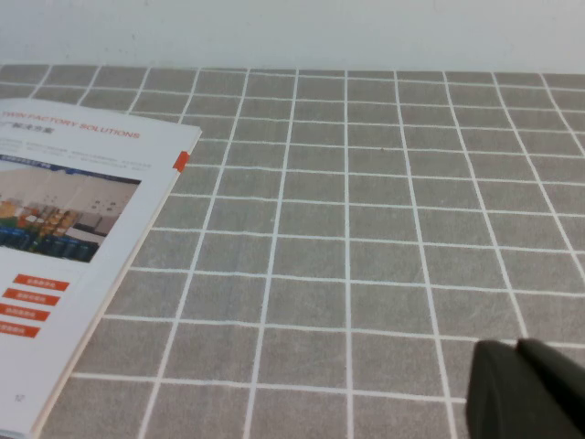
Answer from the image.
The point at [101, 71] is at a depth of 543 millimetres.
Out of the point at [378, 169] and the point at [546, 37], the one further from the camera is the point at [546, 37].
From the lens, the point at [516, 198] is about 406 millimetres away.
